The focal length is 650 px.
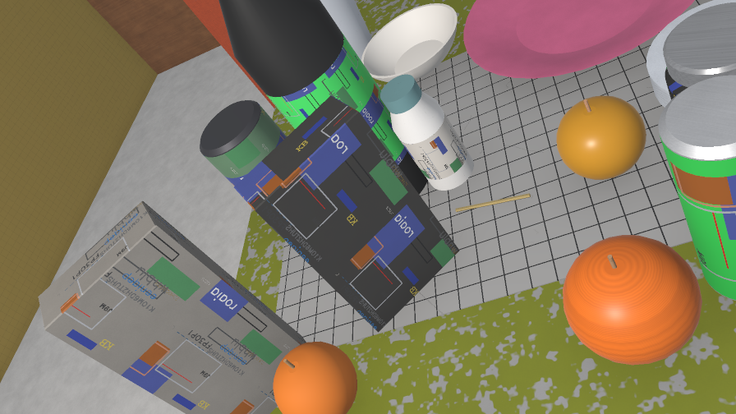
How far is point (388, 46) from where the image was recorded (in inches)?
28.36

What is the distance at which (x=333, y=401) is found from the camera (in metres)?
0.43

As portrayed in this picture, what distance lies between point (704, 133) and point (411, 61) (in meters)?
0.44

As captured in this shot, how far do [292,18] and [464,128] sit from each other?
209mm

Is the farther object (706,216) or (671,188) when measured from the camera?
(671,188)

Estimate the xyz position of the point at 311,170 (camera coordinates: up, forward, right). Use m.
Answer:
(0.023, 0.406, -0.035)

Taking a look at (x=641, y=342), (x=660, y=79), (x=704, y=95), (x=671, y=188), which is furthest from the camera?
(x=660, y=79)

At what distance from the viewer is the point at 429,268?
49.5 centimetres

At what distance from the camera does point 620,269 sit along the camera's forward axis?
1.145 feet

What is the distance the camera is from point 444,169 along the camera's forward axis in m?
0.54

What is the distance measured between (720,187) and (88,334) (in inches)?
14.13

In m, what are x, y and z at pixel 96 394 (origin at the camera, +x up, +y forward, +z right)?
(-0.612, 2.114, -0.885)

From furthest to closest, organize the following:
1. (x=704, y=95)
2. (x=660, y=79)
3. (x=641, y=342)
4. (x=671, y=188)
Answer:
(x=660, y=79), (x=671, y=188), (x=641, y=342), (x=704, y=95)

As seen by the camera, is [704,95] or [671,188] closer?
[704,95]

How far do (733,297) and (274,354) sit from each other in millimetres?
303

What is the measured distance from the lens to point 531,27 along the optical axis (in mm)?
628

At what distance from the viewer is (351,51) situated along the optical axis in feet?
1.63

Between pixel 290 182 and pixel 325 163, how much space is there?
0.03m

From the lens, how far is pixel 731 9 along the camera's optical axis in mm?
351

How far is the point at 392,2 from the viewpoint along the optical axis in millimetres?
816

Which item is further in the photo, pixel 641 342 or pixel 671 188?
pixel 671 188

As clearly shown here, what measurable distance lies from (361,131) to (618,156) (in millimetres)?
177

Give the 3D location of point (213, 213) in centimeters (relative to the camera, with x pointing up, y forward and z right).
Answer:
(-2.6, 243.3, -58.1)
